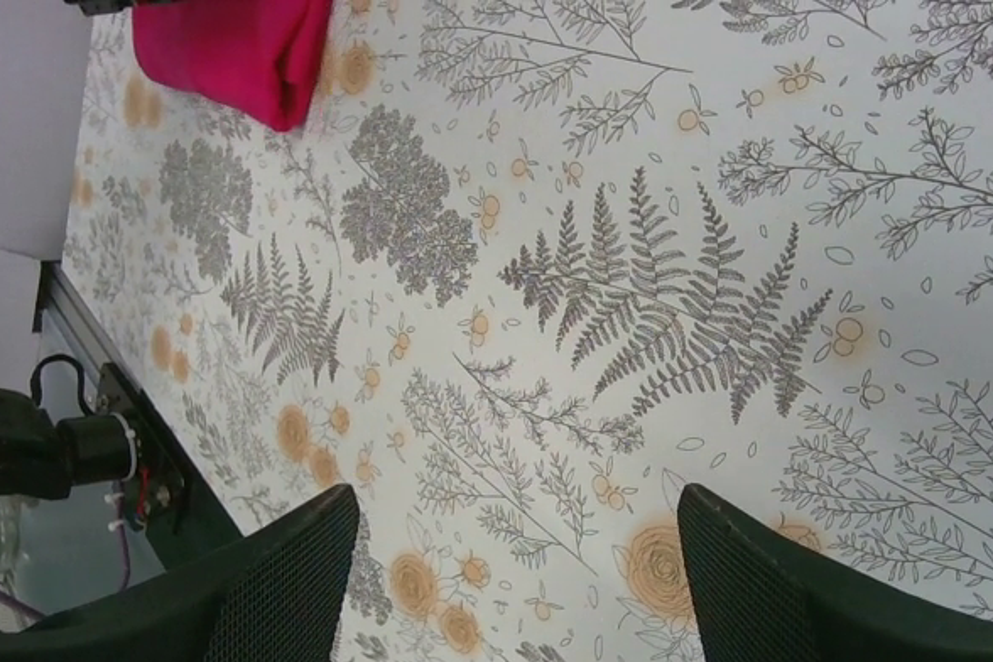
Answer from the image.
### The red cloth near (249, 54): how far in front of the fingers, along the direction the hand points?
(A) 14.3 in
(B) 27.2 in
A

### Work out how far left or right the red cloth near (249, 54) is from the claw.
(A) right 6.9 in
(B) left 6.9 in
B

